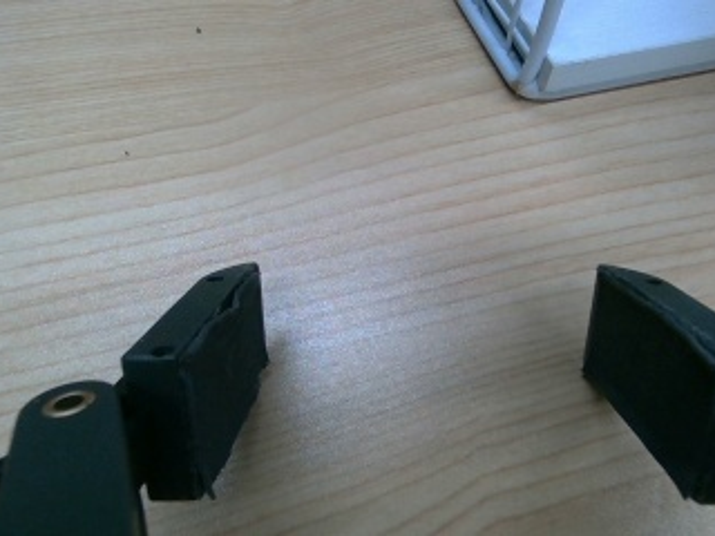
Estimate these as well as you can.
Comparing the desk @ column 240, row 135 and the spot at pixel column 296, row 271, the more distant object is the desk @ column 240, row 135.
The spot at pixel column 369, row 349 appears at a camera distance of 10.7 cm.
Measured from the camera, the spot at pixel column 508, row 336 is 10.7 cm away.
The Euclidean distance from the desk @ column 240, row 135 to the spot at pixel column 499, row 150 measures 7.3 cm.
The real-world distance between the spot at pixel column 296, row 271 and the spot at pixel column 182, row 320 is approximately 4.8 cm.
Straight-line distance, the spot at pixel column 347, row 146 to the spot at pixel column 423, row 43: 5.1 cm.
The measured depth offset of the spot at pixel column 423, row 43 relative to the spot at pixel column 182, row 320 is 8.6 cm.
